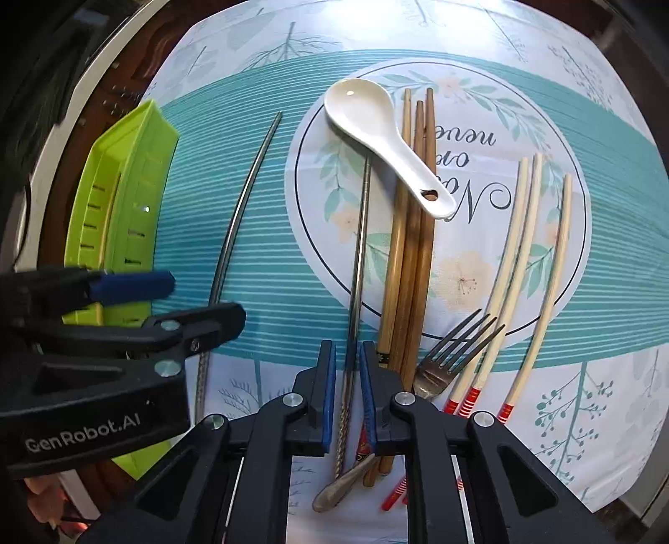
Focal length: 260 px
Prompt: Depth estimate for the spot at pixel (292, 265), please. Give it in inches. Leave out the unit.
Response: 5.5

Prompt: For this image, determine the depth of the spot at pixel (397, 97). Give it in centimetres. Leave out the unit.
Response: 13.2

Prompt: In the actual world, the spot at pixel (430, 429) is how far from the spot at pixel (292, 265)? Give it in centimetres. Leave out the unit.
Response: 10.7

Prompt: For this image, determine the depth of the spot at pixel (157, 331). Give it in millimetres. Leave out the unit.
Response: 74

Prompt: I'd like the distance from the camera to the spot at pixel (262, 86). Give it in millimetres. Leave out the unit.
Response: 150

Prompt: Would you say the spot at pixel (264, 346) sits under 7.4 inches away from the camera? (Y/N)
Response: Y

